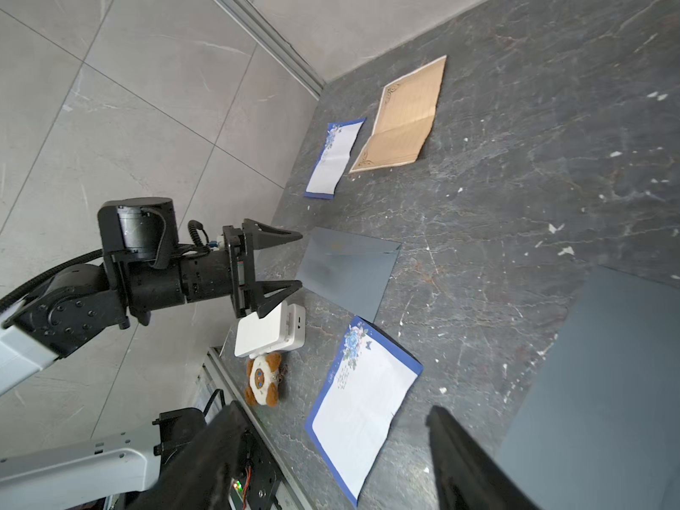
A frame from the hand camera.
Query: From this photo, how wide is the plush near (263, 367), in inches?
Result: 2.3
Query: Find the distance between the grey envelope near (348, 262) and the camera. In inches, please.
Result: 18.1
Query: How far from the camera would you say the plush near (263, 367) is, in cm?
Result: 47.0
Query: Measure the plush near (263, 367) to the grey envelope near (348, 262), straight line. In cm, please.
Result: 21.3
